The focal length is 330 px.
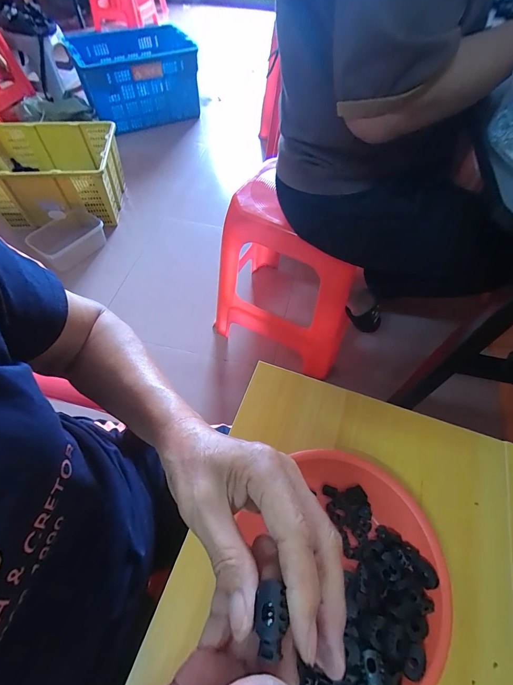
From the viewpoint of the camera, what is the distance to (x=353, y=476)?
0.334 metres

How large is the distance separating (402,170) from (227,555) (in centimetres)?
48.8

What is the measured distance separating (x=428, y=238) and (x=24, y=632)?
828mm

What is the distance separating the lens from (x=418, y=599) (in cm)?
27.8

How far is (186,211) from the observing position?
54.17 inches

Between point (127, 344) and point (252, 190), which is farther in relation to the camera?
point (252, 190)

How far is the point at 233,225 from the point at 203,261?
60.9 centimetres

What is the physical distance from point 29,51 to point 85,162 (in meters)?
1.048

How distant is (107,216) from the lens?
1.277 m

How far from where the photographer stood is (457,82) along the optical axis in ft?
1.066

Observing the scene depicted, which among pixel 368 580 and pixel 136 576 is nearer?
pixel 368 580

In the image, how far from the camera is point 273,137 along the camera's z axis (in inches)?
59.70

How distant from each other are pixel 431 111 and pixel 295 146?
226 millimetres

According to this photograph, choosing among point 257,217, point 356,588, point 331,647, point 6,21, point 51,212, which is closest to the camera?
point 331,647

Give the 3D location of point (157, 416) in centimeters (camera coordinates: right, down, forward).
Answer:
(-7.8, 5.8, 25.8)

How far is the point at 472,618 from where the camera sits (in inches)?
11.49

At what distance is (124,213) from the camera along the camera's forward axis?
1.418 m

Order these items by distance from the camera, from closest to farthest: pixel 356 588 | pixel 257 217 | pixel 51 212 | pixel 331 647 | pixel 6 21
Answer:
pixel 331 647 → pixel 356 588 → pixel 257 217 → pixel 51 212 → pixel 6 21

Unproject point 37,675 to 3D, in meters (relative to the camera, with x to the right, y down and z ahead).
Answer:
(-0.273, 0.414, 0.416)

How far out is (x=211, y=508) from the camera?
185 mm

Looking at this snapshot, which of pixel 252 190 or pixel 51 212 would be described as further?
pixel 51 212

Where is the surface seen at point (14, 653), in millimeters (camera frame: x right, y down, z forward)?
(-311, 400, 431)

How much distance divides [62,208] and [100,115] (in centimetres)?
73.9
